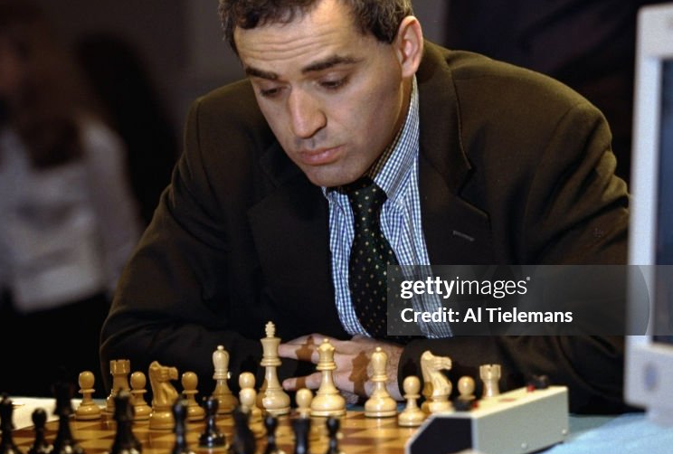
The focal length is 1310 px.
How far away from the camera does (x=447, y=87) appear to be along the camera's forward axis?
8.91ft

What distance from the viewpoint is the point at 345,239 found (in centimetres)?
271

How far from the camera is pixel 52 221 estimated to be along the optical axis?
4.75 m

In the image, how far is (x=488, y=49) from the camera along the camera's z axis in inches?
160

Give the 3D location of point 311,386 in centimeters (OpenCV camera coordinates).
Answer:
(-4, 29, 236)

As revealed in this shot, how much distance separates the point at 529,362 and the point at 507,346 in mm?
68

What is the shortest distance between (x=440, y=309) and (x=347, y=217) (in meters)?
0.27

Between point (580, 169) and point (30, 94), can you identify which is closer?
point (580, 169)

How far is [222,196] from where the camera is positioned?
2.79 metres

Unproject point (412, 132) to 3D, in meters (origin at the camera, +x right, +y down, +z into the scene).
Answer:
(0.16, -0.19, 2.70)

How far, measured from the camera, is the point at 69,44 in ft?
16.1

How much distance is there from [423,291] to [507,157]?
0.32m

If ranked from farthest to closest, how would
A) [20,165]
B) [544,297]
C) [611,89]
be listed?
1. [20,165]
2. [611,89]
3. [544,297]

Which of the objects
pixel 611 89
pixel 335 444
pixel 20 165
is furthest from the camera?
pixel 20 165

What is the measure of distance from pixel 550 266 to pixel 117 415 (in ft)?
3.38

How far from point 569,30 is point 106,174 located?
1.78 m

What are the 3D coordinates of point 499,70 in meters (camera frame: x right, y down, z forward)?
(0.35, -0.33, 2.78)

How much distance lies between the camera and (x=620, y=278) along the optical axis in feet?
7.81

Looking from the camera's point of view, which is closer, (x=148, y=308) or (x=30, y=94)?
(x=148, y=308)

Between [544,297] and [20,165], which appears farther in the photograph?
[20,165]

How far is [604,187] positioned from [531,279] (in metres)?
0.23

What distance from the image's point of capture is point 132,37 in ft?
16.2

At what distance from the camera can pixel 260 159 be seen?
278 centimetres
